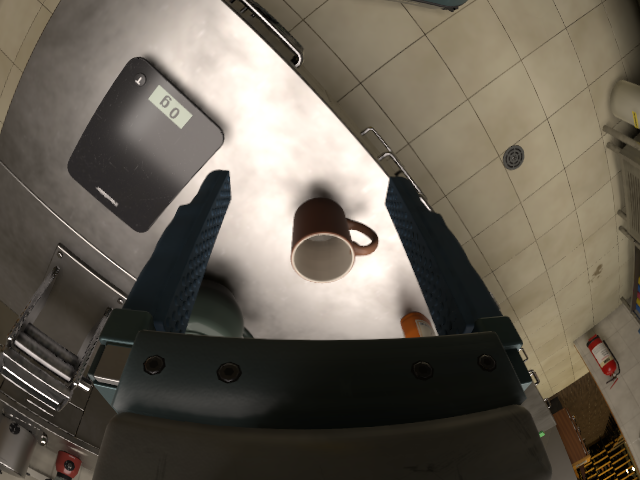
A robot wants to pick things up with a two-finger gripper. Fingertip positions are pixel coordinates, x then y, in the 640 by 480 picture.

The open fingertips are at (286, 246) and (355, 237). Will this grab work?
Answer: Yes

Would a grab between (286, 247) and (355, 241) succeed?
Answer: Yes

